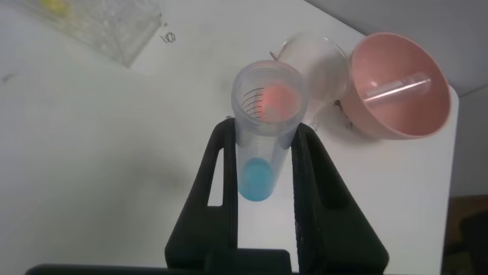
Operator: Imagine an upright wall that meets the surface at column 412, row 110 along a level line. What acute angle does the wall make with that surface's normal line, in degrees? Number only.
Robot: 68
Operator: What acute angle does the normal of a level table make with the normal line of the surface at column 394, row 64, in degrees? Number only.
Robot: 56
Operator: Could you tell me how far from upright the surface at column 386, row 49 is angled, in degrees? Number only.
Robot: 27
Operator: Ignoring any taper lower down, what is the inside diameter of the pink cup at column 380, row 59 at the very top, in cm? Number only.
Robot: 14
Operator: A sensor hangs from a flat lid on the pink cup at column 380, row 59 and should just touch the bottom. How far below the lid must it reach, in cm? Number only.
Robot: 6
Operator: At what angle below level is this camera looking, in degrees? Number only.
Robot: 68
